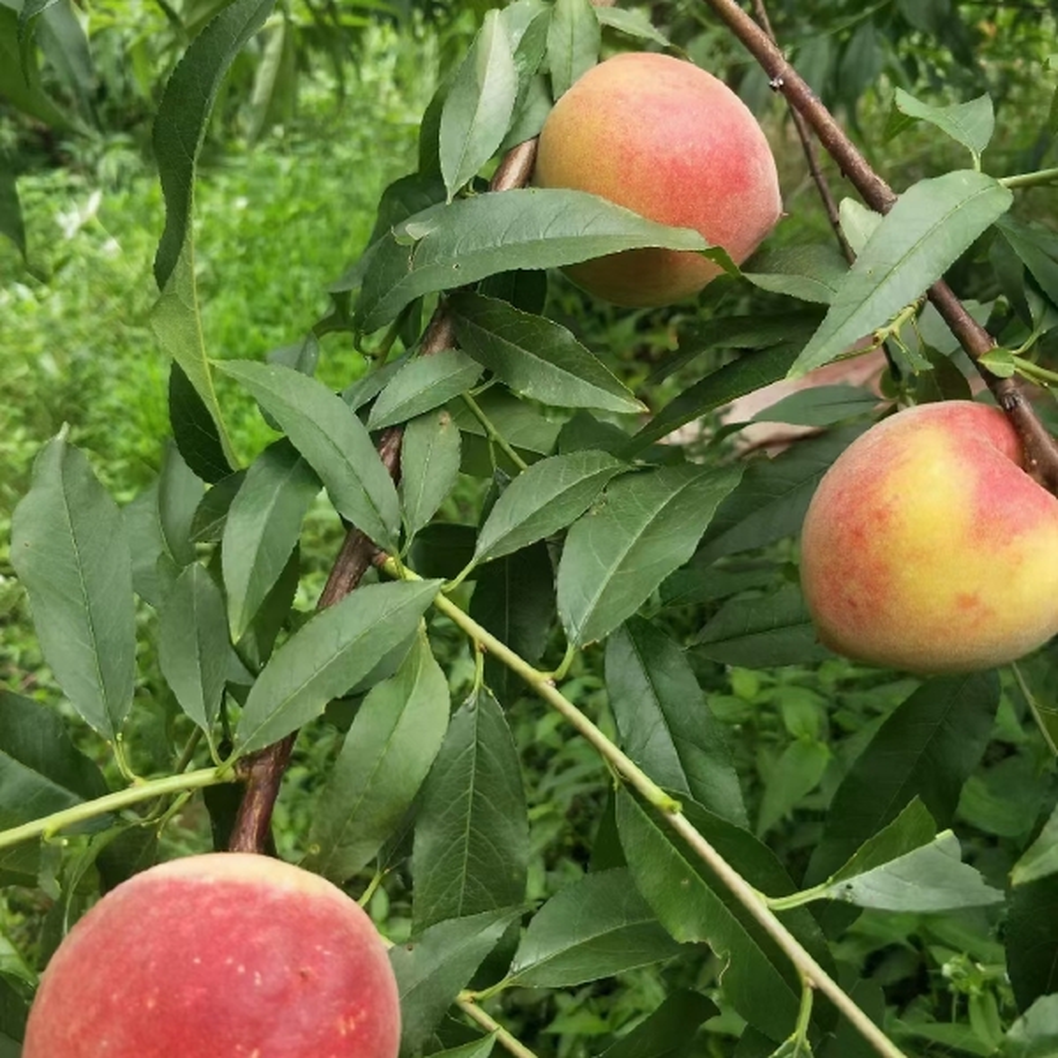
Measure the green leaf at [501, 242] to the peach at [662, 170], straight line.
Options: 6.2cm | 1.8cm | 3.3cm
6.2cm
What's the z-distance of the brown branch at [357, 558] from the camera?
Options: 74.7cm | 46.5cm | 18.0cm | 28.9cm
46.5cm
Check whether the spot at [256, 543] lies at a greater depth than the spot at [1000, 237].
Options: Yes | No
No
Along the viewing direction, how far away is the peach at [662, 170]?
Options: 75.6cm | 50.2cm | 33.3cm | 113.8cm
50.2cm
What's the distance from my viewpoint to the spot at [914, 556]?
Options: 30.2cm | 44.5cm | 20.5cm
44.5cm
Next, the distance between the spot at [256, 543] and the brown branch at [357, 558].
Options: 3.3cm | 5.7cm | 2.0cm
3.3cm
